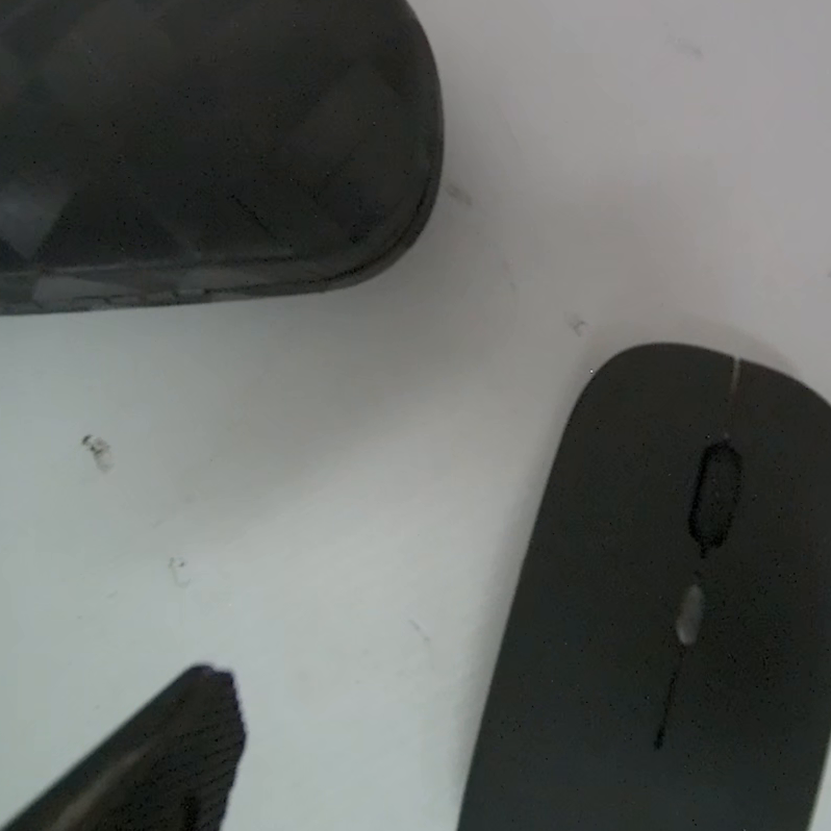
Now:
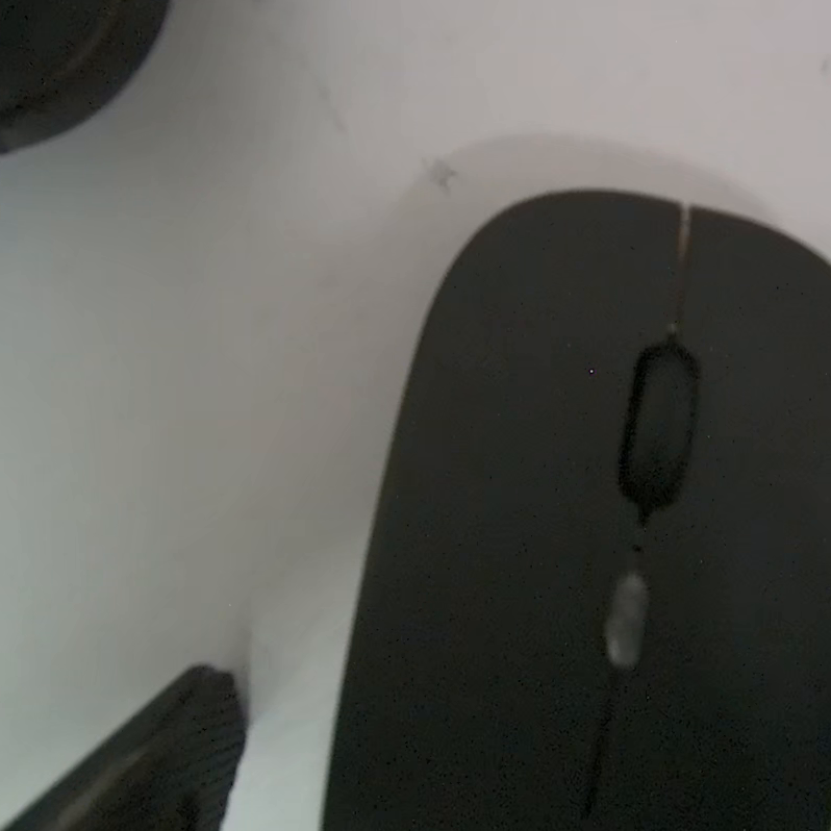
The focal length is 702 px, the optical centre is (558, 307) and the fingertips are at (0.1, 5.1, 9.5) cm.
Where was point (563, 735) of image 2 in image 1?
[644, 689]
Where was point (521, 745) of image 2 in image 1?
[613, 698]
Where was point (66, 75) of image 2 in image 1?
[378, 254]
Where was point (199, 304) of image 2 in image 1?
[413, 397]
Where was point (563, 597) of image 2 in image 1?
[648, 600]
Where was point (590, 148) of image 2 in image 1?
[675, 315]
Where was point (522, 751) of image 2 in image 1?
[613, 702]
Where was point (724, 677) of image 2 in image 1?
[747, 664]
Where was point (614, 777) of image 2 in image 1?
[673, 726]
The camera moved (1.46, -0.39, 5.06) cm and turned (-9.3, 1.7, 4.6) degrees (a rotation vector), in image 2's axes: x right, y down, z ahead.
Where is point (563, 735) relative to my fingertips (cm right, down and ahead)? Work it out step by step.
Same point in image 1: (644, 689)
Lens distortion: small
With the camera's turn undone = (644, 689) rotated by (9.3, -1.7, -4.6) degrees = (642, 545)
Parallax in y = 545 - 735 = -190 px
Pixels from centre = 545 - 307 = 238 px
Depth = (focal length * move down - pixels from centre * move ahead) / parallax = (702 * (-0.39) - 238 * 5.06) / (-190) = (-273.78 - 1204.28) / (-190) = -1478.06 / (-190) = 7.8 cm
Right of the camera ≈ 0.1 cm
Down from the camera ≈ 4.4 cm
From the fingertips = (right, down, depth) - fingertips = (0.1, 4.4, 7.8) - (0.1, 5.1, 9.5) = (0.0, -0.7, -1.7) cm
Is that point where the fingertips would close? maybe
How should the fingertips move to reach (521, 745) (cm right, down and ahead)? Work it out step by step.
Same point in image 1: (613, 698)
Lens distortion: small
With the camera's turn undone = (613, 698) rotated by (9.3, -1.7, -4.6) degrees = (613, 555)
Parallax in y = 555 - 745 = -190 px
Pixels from centre = 555 - 307 = 248 px
Depth = (focal length * move down - pixels from centre * move ahead) / parallax = (702 * (-0.39) - 248 * 5.06) / (-190) = (-273.78 - 1254.88) / (-190) = -1528.66 / (-190) = 8.0 cm
Right of the camera ≈ -0.4 cm
Down from the camera ≈ 4.7 cm
From the fingertips = (right, down, depth) - fingertips = (-0.4, 4.7, 8.0) - (0.1, 5.1, 9.5) = (-0.5, -0.4, -1.5) cm
Is that point where the fingertips would close? maybe
